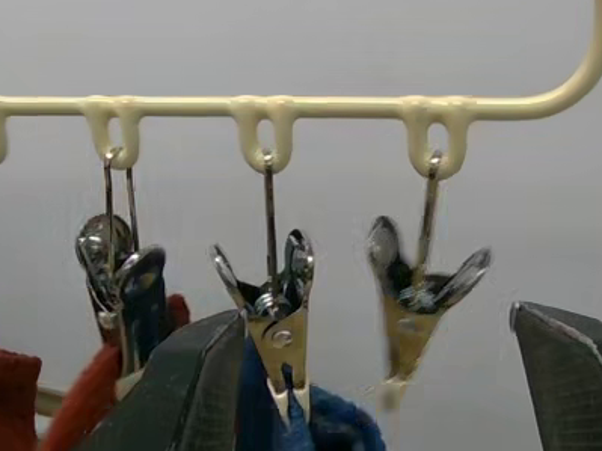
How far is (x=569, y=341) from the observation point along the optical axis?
0.273 ft

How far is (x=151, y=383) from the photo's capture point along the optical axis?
7.7 centimetres

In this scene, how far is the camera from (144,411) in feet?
0.235

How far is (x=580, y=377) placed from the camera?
0.079 meters

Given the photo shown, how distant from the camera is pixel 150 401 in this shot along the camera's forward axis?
0.073 metres

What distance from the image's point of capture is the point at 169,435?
6.7 centimetres

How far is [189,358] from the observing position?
3.19 inches

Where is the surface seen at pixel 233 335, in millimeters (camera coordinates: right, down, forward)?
(-11, 18, 97)

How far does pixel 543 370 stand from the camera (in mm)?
94

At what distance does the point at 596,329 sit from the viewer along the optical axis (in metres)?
0.082
